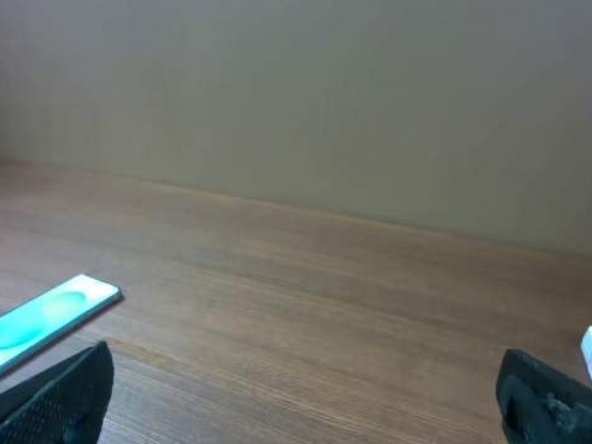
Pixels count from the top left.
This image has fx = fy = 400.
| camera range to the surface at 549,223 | 54.4 cm. |
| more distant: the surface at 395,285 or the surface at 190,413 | The surface at 395,285. |
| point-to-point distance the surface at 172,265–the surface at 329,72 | 34.5 cm. |
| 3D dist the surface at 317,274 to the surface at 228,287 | 10.7 cm. |
